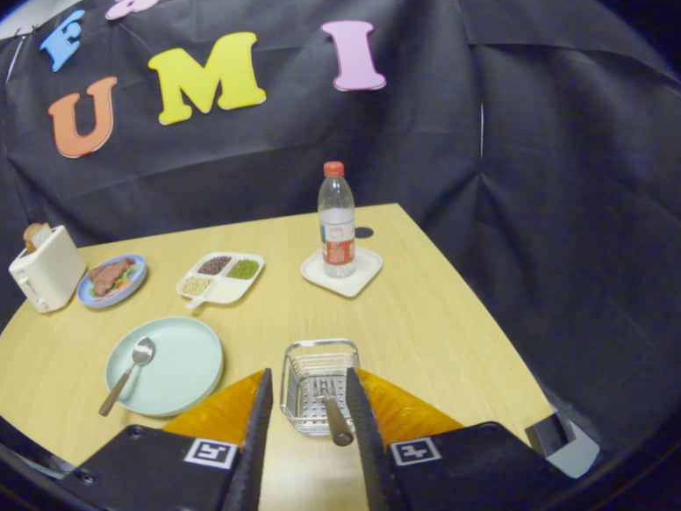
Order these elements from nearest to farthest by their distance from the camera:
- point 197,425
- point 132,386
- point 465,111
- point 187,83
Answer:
point 197,425 < point 132,386 < point 187,83 < point 465,111

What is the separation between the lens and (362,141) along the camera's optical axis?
843mm

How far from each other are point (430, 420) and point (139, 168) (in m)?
1.014

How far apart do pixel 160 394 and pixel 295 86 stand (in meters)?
0.921

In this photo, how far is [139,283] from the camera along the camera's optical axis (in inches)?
19.98

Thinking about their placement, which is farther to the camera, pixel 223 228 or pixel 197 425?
pixel 223 228

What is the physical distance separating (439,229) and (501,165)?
36.9 centimetres

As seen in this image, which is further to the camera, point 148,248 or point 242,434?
point 148,248

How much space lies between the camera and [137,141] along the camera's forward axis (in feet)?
2.177

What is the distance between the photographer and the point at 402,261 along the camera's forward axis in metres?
0.552

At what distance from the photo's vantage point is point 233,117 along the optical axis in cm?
71.8

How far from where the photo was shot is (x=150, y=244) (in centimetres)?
69.8

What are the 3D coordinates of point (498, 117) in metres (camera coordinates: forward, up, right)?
(0.692, 0.497, 0.518)

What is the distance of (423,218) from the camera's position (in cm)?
99.1

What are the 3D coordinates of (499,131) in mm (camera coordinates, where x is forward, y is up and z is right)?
(714, 447, 523)

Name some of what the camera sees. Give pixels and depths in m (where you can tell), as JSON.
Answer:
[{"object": "light wooden desk", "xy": [423, 320], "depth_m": 0.410}, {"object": "wooden-handled fork", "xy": [332, 411]}, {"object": "white coaster", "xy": [363, 272], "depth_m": 0.523}, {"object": "pale green round plate", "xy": [182, 364], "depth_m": 0.339}]

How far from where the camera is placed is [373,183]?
927mm

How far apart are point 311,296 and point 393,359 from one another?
19.9 cm
